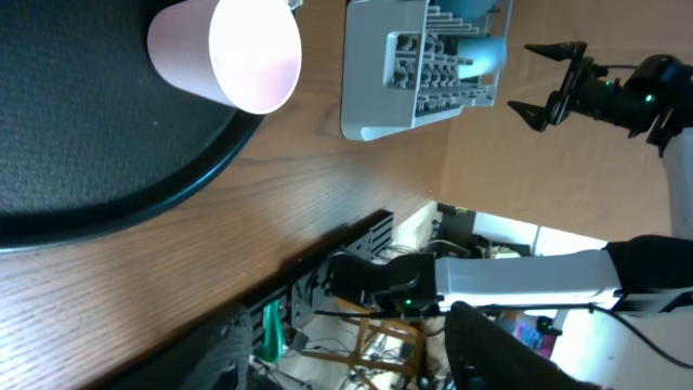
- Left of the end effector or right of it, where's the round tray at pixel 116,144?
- Left
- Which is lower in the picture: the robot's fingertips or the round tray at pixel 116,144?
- The robot's fingertips
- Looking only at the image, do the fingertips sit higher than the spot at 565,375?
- Yes
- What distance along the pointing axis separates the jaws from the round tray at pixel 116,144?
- 15.7 centimetres
